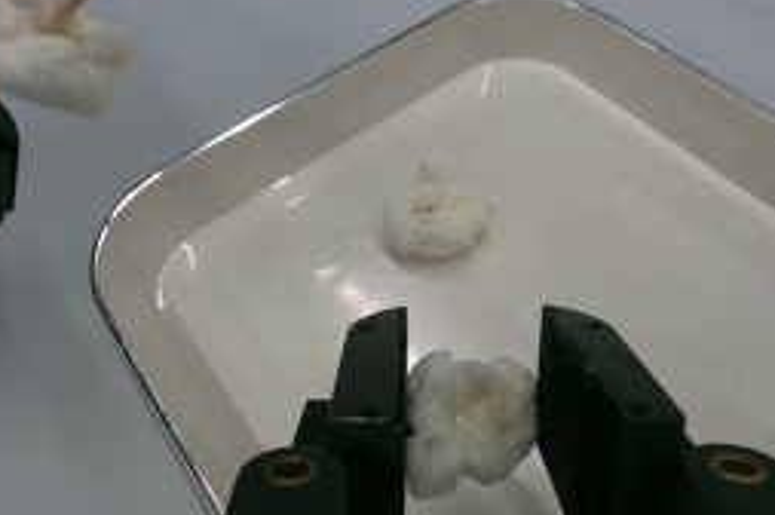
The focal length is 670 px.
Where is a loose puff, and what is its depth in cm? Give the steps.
Pixel: (433, 219)
Edges: (394, 198), (472, 247)
Span in the image = √((472 − 394)² + (247 − 198)²) = 92 px
Real span ≈ 2.2 cm
Distance = focal length × real span / span in the image = 670 × 2.2 / 92 = 16.0 cm
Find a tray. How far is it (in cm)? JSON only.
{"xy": [120, 265], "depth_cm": 16.2}
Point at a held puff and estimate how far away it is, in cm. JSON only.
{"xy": [467, 418], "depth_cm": 9.3}
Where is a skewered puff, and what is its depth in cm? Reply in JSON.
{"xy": [47, 44], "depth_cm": 11.1}
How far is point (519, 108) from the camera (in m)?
0.190
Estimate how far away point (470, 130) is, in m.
0.187
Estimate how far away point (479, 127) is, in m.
0.187
